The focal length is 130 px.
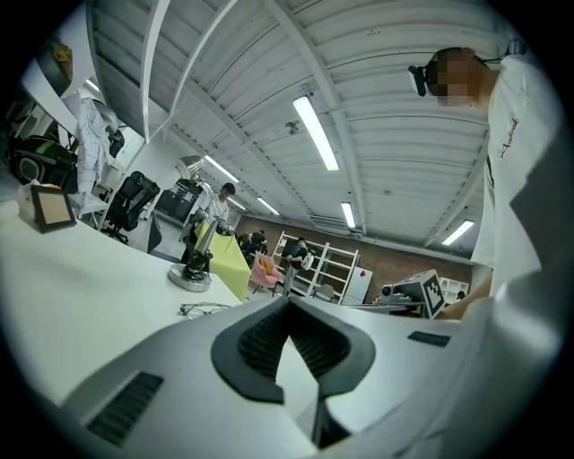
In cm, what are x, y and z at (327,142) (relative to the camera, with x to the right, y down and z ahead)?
(55.3, -110.6, 156.2)

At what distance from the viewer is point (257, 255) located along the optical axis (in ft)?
10.581

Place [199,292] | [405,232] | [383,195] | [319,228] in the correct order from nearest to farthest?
1. [199,292]
2. [383,195]
3. [405,232]
4. [319,228]

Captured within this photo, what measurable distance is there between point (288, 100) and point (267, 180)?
255.1 centimetres

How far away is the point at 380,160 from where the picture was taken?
5.870ft

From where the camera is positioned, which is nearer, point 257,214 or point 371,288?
point 371,288

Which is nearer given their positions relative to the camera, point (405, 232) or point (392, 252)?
point (405, 232)

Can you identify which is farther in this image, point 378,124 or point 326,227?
point 326,227

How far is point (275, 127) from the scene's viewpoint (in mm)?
2069

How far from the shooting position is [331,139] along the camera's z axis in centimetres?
186.7

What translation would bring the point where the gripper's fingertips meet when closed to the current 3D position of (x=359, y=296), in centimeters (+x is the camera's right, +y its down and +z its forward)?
(202.9, 188.2, 312.5)

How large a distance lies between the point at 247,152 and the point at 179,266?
3.334m

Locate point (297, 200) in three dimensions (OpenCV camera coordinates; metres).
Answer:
(0.365, -0.810, 4.123)

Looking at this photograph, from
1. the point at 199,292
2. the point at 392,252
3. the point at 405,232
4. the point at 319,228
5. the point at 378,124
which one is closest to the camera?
the point at 199,292

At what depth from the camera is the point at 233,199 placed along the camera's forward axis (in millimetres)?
4989

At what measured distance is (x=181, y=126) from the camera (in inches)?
106.00

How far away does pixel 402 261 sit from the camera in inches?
135.54

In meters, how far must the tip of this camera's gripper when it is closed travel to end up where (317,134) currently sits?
1.902

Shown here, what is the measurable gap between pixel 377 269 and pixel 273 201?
4.355m

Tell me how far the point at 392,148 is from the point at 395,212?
1808mm

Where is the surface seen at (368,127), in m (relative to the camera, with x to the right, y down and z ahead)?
(1.108, -1.328, 1.411)

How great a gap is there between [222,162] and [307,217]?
3.460 metres

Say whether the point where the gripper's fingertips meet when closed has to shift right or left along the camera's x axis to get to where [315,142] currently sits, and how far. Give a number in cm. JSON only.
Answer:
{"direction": "right", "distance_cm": 39.4}

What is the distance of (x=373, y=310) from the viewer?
13.4 centimetres

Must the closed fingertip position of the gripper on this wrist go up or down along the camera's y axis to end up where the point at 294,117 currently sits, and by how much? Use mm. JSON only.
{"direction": "up", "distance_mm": 1730}

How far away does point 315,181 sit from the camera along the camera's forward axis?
3142 mm

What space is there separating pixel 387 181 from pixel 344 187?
947 millimetres
